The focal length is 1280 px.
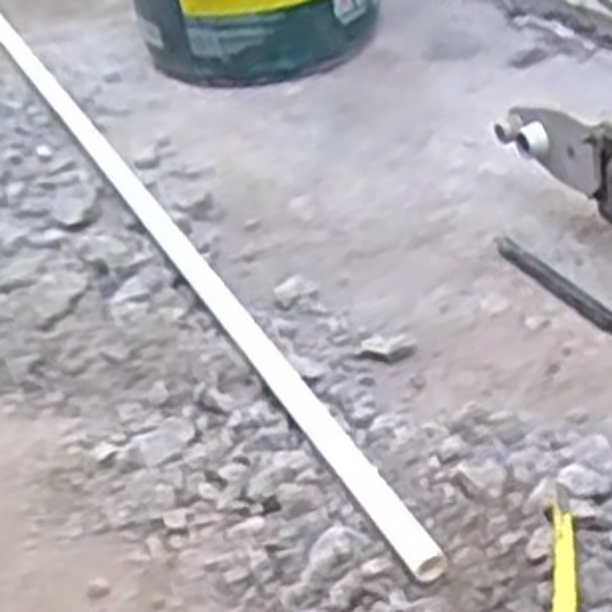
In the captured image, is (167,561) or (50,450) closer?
(167,561)

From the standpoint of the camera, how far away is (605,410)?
2.765ft

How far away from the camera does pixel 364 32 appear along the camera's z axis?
1.33 m

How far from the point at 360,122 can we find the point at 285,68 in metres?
0.12

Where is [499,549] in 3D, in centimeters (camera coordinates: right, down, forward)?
(10.7, 13.5, 70.6)

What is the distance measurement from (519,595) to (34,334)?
0.43 metres

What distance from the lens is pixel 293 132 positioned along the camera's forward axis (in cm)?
121.9

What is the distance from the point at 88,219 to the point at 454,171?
321mm

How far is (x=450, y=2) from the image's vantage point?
1.40 m

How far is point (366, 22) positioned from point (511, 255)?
42.2 centimetres

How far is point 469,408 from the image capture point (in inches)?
33.33

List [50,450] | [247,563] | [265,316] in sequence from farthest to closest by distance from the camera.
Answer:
[265,316]
[50,450]
[247,563]

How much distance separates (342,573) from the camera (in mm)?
721

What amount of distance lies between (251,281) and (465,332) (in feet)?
0.60

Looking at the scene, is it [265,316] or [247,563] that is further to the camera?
[265,316]

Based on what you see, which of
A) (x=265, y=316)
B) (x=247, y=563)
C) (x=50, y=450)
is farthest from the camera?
(x=265, y=316)

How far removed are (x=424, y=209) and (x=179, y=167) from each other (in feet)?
0.80

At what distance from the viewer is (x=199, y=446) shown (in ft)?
2.74

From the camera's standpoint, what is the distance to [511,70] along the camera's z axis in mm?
1264

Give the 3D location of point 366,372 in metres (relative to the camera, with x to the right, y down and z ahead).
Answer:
(0.043, 0.047, 0.906)

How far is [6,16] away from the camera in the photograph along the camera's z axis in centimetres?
149.3

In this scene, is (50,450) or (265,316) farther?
(265,316)

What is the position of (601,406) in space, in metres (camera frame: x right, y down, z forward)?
(0.197, 0.067, 0.848)
